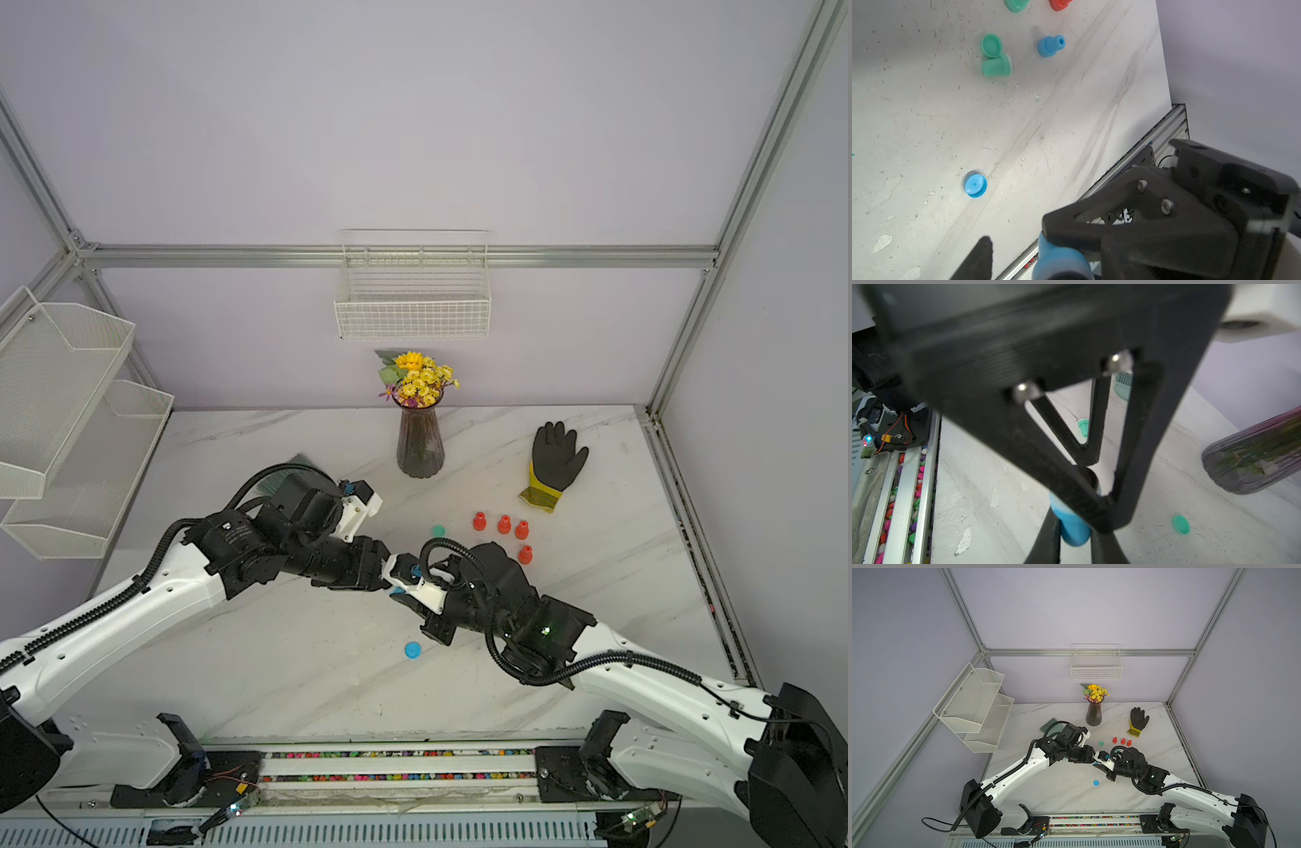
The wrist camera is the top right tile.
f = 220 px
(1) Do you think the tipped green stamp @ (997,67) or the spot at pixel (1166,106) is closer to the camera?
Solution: The tipped green stamp @ (997,67)
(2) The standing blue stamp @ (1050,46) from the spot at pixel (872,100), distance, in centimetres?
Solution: 21.0 cm
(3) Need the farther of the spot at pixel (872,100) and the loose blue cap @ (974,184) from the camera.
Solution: The loose blue cap @ (974,184)
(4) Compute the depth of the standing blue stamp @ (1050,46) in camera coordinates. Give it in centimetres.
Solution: 29.7 cm
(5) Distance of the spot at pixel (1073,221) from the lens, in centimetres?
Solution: 11.4 cm
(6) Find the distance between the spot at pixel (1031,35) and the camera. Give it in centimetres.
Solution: 30.1 cm
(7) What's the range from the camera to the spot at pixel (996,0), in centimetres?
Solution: 25.9 cm
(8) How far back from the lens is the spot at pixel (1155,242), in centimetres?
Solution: 10.6 cm
